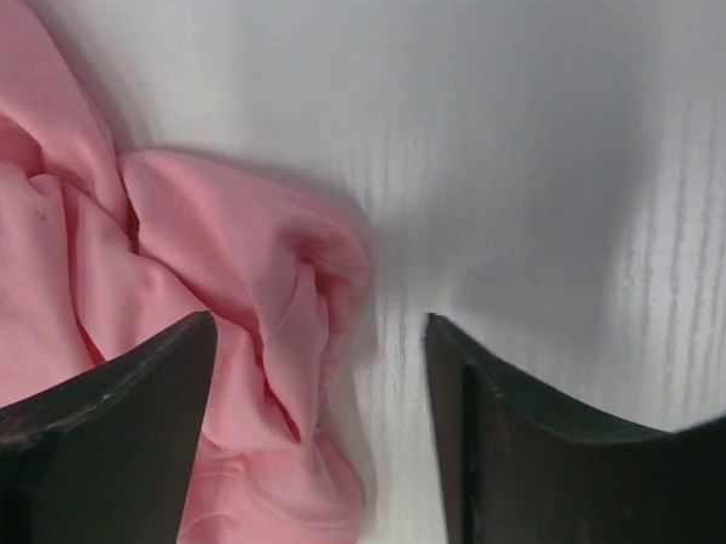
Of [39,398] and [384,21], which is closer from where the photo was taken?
[39,398]

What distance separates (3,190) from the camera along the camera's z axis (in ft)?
0.538

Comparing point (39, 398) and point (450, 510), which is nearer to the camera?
point (39, 398)

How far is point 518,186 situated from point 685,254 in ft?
0.145

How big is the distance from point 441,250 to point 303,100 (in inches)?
2.48

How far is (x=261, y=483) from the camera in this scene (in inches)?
7.24

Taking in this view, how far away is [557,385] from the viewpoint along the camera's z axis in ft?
0.514

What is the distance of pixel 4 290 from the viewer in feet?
0.550

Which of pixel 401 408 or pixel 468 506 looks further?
pixel 401 408

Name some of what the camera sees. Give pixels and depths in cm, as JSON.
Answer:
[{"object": "pink hem", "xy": [305, 340], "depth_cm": 15.9}]

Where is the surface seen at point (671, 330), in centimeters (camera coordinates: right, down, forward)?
(8.1, 1.5, 14.1)

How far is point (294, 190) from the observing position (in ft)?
0.539

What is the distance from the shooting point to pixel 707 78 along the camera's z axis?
0.405 ft

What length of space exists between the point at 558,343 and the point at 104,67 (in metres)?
0.183

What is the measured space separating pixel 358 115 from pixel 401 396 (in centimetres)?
9.3

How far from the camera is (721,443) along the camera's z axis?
0.038 m

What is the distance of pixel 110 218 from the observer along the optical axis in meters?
0.176

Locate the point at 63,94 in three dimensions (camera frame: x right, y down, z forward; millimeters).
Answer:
(-102, -61, 171)
